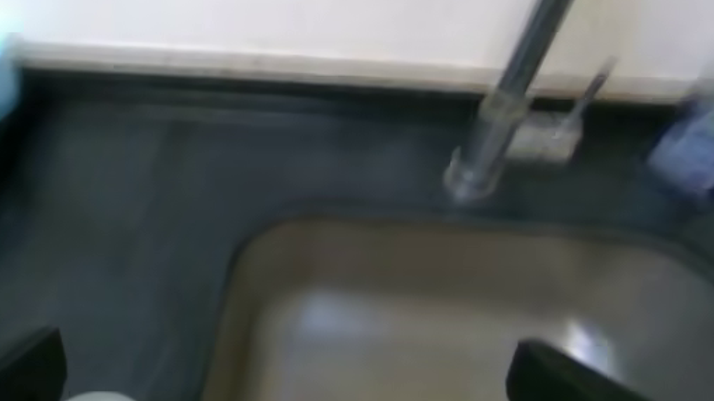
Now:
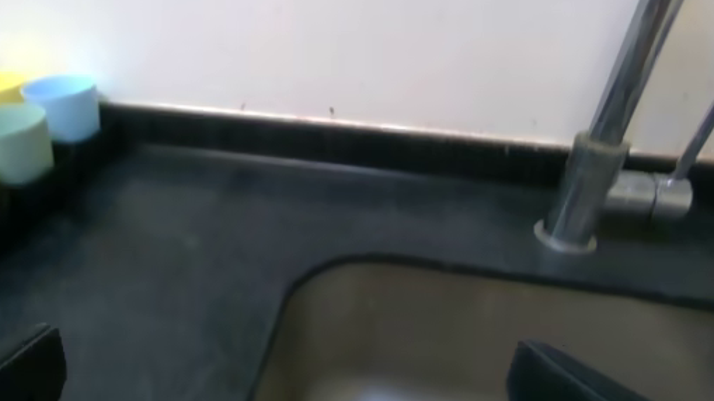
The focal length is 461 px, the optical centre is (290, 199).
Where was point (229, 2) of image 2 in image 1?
out of view
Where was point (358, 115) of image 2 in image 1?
[285, 63]
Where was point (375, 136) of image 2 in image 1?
[303, 85]
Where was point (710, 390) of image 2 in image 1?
[565, 302]
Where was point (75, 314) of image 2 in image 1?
[40, 306]
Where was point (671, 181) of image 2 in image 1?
[559, 134]
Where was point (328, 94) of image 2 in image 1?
[253, 44]
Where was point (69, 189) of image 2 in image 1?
[4, 167]
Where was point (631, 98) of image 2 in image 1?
[528, 72]
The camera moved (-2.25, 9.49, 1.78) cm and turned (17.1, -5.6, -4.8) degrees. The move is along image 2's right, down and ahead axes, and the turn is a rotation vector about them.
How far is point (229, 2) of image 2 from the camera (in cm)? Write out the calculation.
Match in image 1: out of view, so can't triangulate
Depth by eye: about 45.2 cm
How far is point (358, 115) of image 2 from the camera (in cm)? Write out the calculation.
Match in image 1: (285, 63)
Lens distortion: small
Corrected for the turn = (285, 63) rotated by (-17.1, 5.6, 4.8) degrees = (335, 206)
Parallax in y = 206 - 115 = 91 px
Pixels from centre = 206 - 199 = 7 px
Depth = (focal length * move down - pixels from centre * move ahead) / parallax = (461 * 9.49 - 7 * 1.78) / 91 = (4374.89 - 12.46) / 91 = 4362.43 / 91 = 47.9 cm
